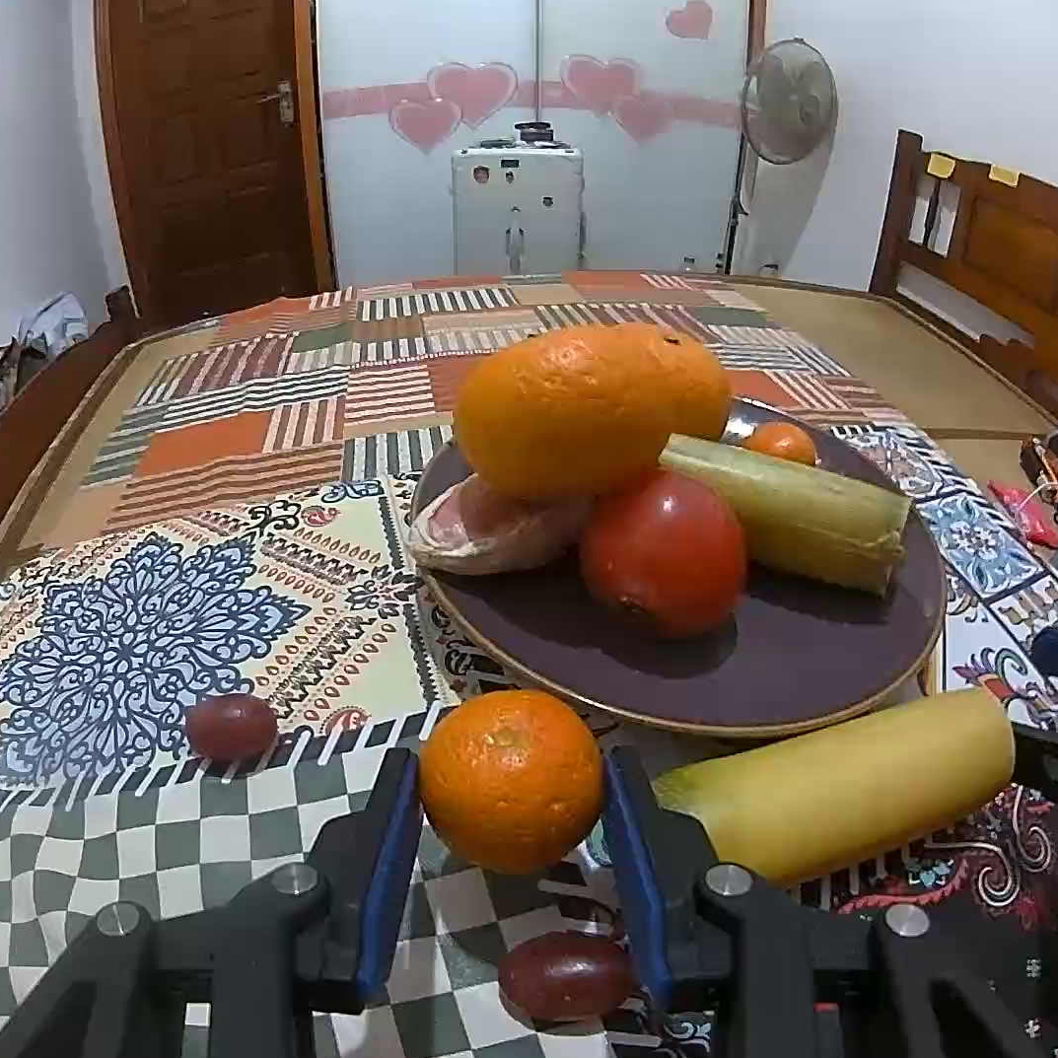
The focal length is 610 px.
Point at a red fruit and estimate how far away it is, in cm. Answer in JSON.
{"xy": [664, 556], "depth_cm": 15.6}
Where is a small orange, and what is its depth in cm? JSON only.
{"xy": [511, 769], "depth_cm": 10.4}
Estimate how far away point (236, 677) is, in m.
0.18
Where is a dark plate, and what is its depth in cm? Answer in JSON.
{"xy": [807, 654], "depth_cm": 17.1}
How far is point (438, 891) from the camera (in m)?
0.14
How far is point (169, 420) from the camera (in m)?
0.72
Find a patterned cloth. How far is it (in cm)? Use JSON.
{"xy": [209, 587], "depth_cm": 21.6}
